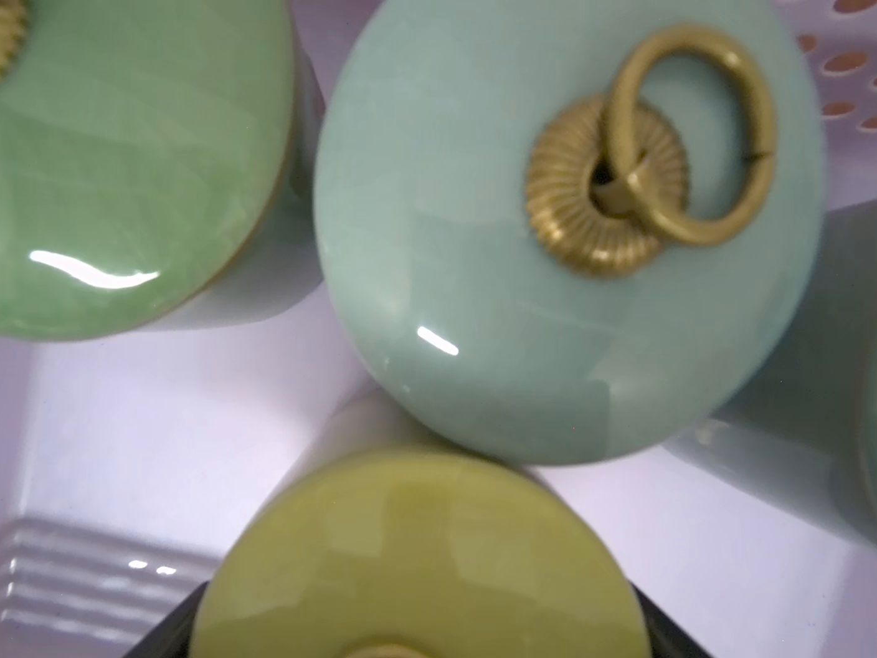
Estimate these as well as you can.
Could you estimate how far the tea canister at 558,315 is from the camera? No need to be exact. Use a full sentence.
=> Seen from the camera, the tea canister at 558,315 lies at a depth of 6 cm.
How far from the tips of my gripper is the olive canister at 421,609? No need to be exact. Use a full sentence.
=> The distance from the fingertips to the olive canister at 421,609 is 4 cm.
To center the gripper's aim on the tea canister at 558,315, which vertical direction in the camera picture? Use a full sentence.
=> In this camera frame, the fingers aim at the tea canister at 558,315 once they move up.
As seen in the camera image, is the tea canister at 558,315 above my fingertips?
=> Yes.
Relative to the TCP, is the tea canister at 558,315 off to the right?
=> Yes.
